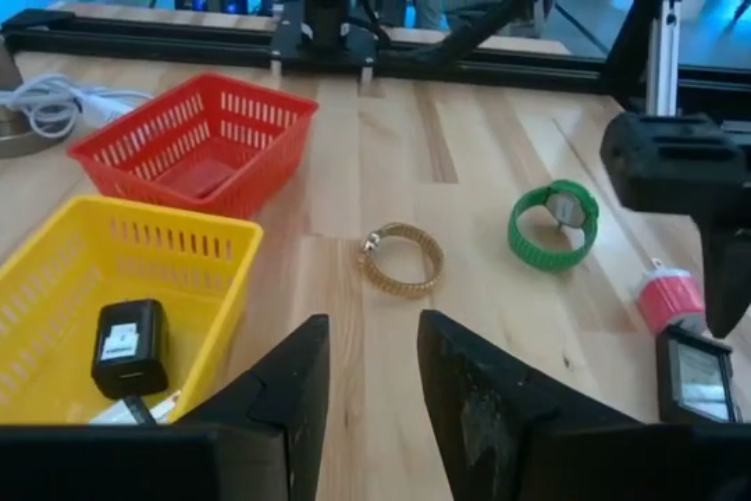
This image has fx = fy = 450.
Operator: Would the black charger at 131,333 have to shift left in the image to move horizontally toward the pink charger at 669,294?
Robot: no
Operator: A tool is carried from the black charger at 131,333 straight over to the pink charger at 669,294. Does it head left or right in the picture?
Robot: right
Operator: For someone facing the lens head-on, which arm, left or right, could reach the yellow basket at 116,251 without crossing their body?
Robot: right
